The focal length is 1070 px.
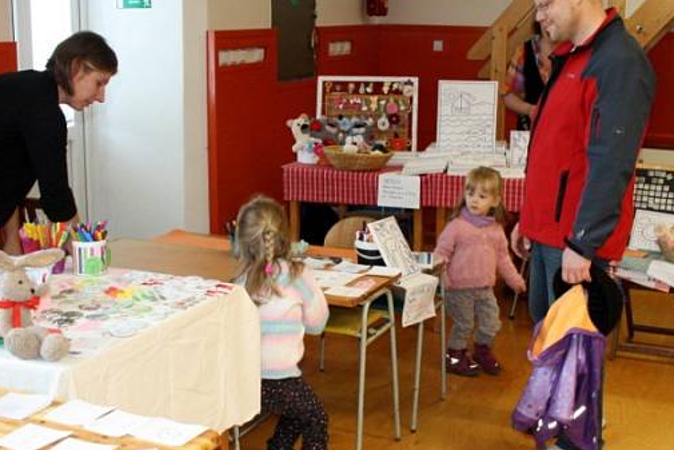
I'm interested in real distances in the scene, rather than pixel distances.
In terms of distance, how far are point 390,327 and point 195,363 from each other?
1087 millimetres

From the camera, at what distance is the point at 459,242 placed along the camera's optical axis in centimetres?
470

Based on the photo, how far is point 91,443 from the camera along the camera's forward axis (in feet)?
6.86

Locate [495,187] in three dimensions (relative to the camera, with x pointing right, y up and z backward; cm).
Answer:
(69, 16, -468)

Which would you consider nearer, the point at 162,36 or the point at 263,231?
the point at 263,231

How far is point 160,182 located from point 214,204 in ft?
1.21

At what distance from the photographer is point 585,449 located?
385 centimetres

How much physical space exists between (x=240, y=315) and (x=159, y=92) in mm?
2946

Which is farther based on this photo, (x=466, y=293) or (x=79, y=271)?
(x=466, y=293)

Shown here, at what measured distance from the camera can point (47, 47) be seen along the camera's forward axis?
5.48 meters

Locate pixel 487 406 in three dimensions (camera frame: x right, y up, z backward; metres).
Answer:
(0.64, -0.77, -4.53)

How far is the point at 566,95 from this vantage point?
11.6ft

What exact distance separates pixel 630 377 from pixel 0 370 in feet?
10.7

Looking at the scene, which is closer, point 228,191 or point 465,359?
point 465,359

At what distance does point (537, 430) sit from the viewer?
3.81m

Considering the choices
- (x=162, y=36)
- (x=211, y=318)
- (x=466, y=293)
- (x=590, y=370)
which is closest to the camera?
(x=211, y=318)

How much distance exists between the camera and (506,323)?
572 cm

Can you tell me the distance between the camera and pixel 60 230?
338cm

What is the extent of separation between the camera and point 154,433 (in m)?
2.16

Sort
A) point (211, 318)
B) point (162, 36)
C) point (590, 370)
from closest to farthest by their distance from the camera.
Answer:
point (211, 318), point (590, 370), point (162, 36)

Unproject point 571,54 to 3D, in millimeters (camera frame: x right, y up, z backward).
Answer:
(778, 566, -3554)

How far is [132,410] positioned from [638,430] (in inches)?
93.2

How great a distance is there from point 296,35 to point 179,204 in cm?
183
